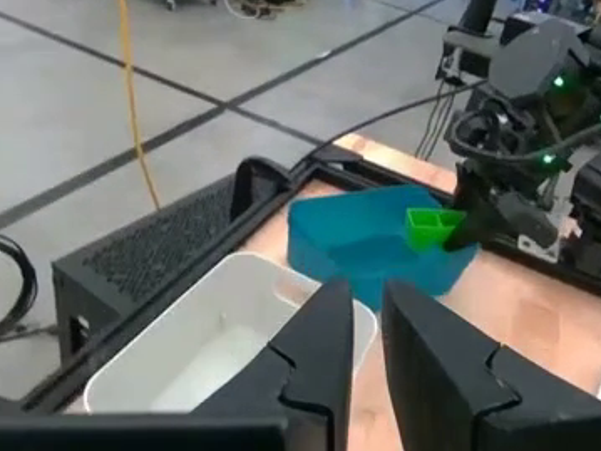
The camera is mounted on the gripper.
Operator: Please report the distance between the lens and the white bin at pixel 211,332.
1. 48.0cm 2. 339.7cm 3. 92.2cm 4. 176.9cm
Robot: 1
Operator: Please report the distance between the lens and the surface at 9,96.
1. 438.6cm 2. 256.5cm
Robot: 2
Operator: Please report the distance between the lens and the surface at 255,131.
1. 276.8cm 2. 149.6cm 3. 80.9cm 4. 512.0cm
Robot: 1
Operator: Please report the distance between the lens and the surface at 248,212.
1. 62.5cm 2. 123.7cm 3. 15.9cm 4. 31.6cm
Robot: 1
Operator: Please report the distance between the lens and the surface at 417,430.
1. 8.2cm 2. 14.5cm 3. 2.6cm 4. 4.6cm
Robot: 1
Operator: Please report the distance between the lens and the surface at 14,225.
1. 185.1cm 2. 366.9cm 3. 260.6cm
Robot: 1
